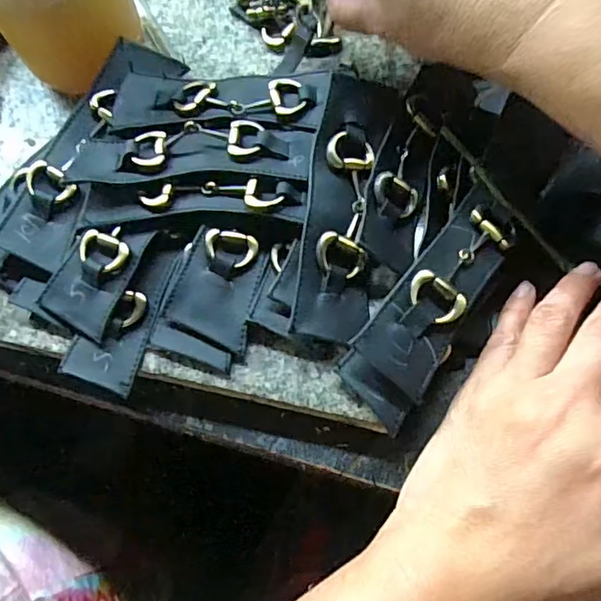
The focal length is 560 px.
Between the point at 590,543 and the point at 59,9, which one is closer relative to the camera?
the point at 590,543

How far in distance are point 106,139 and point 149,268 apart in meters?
0.076

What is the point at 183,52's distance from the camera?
13.44 inches

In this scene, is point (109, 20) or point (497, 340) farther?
point (109, 20)

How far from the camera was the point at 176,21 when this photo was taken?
13.91 inches

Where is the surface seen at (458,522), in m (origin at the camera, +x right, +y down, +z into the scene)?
(0.062, 0.087, 0.217)

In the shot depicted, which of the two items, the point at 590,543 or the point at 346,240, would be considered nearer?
the point at 590,543

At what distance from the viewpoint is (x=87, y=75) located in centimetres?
31.9

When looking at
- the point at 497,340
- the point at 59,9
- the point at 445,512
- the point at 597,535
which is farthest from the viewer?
the point at 59,9

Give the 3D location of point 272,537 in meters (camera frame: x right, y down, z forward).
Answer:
(-0.027, 0.223, 0.523)

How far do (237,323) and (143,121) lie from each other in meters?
0.123

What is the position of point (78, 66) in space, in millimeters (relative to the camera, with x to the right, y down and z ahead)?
(-125, -132, 314)

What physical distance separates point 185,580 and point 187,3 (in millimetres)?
453

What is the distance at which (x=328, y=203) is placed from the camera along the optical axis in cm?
26.1

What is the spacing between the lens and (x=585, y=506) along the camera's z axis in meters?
0.202

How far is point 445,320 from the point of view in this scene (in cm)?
24.3

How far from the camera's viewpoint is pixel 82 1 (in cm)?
28.5

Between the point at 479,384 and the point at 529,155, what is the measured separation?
139 millimetres

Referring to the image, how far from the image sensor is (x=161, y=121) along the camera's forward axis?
0.967 feet

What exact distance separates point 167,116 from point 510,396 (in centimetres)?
21.9

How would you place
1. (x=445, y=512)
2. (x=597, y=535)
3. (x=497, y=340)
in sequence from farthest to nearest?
1. (x=497, y=340)
2. (x=445, y=512)
3. (x=597, y=535)

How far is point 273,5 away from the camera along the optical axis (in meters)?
0.330

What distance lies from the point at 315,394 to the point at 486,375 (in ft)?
0.250
